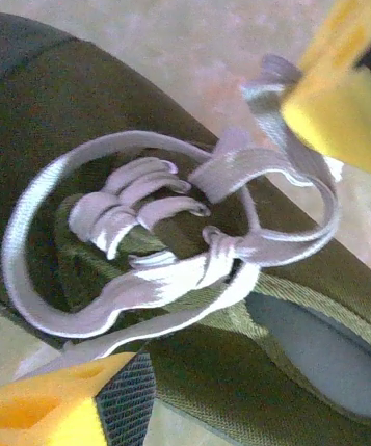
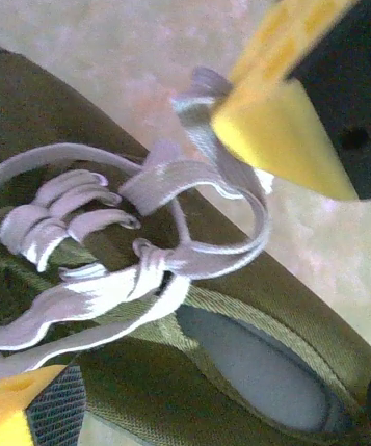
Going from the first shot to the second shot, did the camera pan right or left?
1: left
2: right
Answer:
2
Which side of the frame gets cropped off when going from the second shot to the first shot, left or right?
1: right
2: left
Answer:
1
